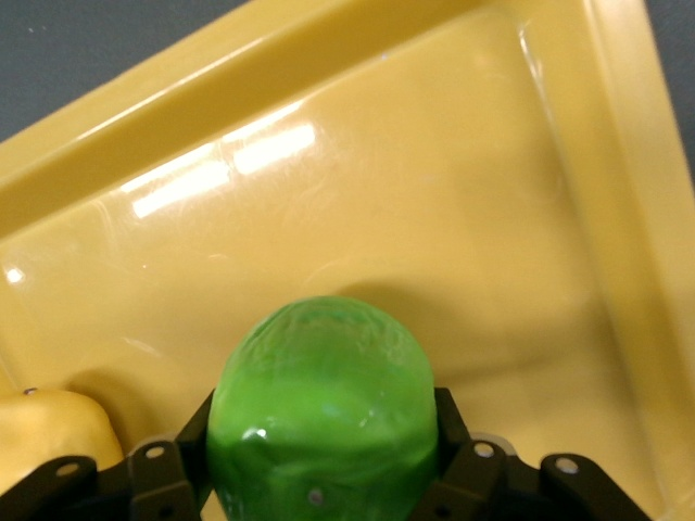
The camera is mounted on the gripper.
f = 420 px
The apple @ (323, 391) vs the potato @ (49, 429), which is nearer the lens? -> the apple
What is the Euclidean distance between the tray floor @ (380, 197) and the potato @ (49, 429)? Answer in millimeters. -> 177 mm
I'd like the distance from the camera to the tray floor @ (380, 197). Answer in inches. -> 6.6 in
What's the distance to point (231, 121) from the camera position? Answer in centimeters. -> 17.2 cm
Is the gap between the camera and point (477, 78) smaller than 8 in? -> yep
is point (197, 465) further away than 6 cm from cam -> yep
